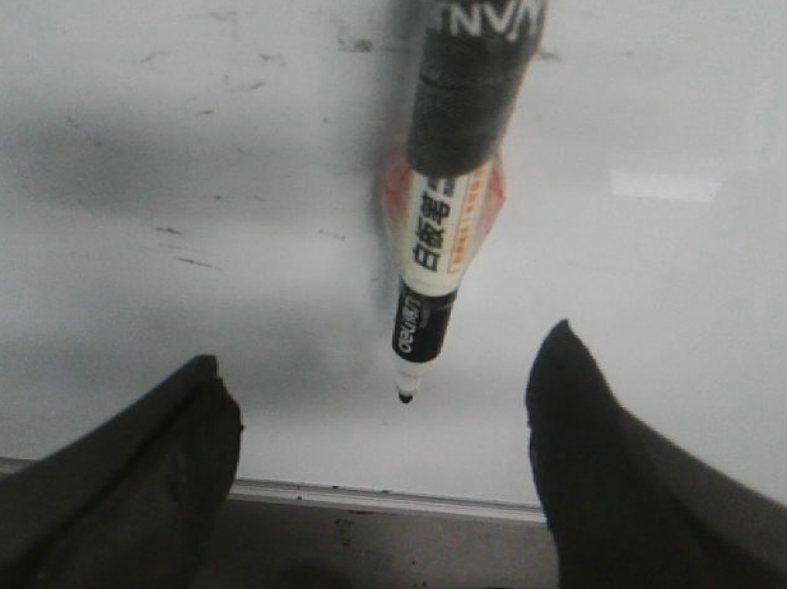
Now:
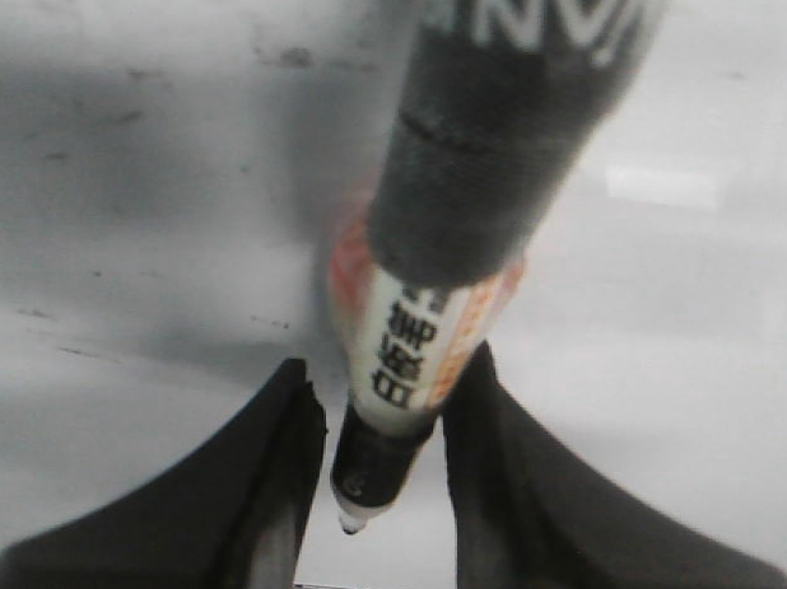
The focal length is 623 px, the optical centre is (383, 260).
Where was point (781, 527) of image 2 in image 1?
[721, 416]
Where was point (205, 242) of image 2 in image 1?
[295, 173]
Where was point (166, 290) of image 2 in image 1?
[263, 210]
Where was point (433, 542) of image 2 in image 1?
[448, 436]
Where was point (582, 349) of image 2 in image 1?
[553, 253]
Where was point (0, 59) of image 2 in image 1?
[181, 48]
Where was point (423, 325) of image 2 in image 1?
[441, 205]
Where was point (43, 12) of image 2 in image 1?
[214, 19]
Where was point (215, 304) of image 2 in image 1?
[296, 221]
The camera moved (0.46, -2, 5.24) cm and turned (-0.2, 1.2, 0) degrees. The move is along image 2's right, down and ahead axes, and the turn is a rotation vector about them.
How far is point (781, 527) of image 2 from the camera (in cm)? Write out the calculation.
Same point in image 1: (721, 416)
Lens distortion: small
Corrected for the turn = (721, 416) rotated by (0.2, -1.2, 0) degrees = (704, 412)
Disparity in y = 412 - 527 = -115 px
Pixels from centre = 412 - 260 = 152 px
Depth = (focal length · move down - pixels from centre · move ahead) / disparity = (623 · (-2) - 152 · 5.24) / (-115) = (-1246 - 796.48) / (-115) = -2042.48 / (-115) = 17.8 cm
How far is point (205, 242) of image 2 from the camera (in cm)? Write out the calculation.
Same point in image 1: (295, 173)
Lens distortion: small
Corrected for the turn = (295, 173) rotated by (0.2, -1.2, 0) degrees = (282, 171)
Disparity in x = 282 - 205 = 77 px
Pixels from centre = 282 - 383 = -101 px
Depth = (focal length · move right - pixels from centre · move ahead) / disparity = (623 · 0.46 - (-101) · 5.24) / 77 = (286.58 - (-529.24)) / 77 = 815.82 / 77 = 10.6 cm
